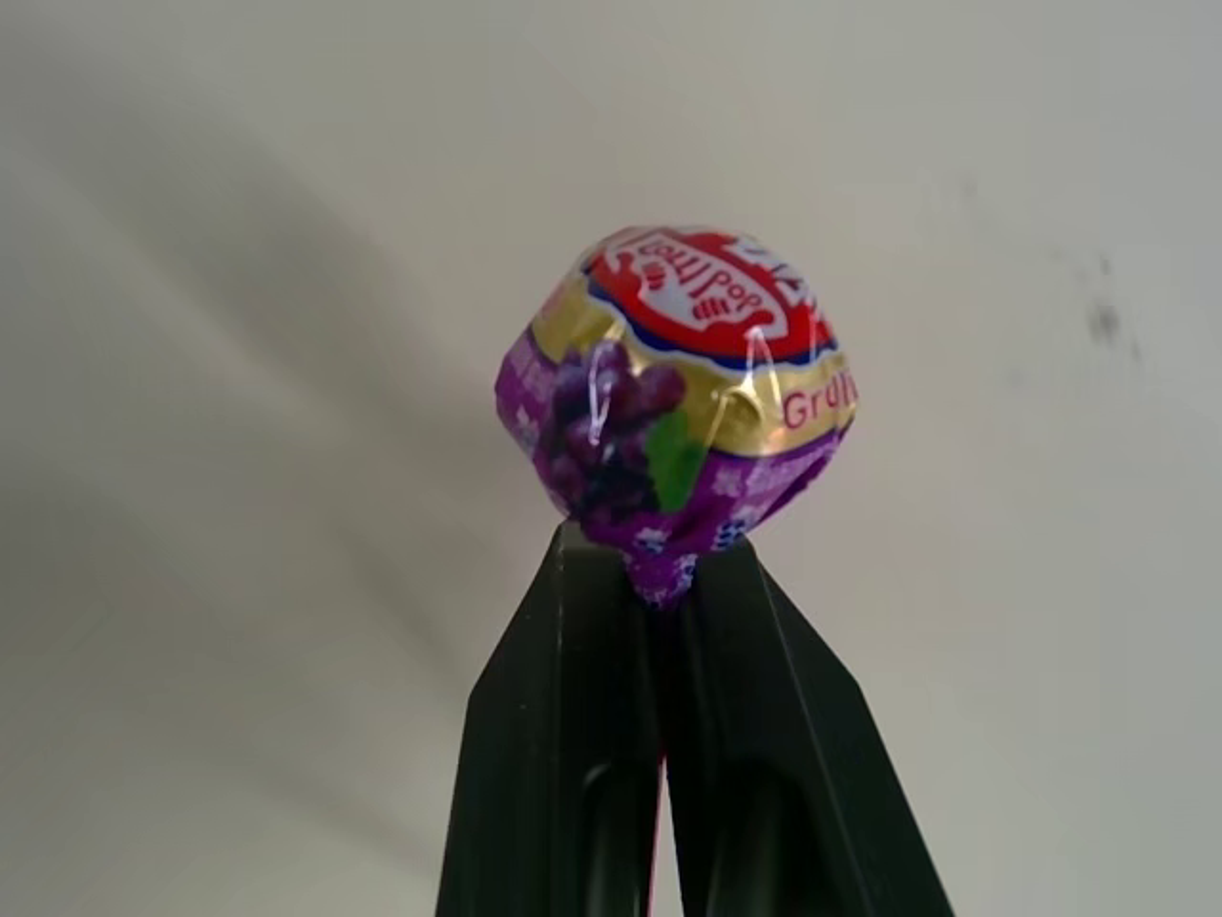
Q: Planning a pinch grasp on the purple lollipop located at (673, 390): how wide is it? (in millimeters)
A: roughly 31 millimeters
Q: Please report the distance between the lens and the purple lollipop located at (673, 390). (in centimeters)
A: roughly 6.2 centimeters
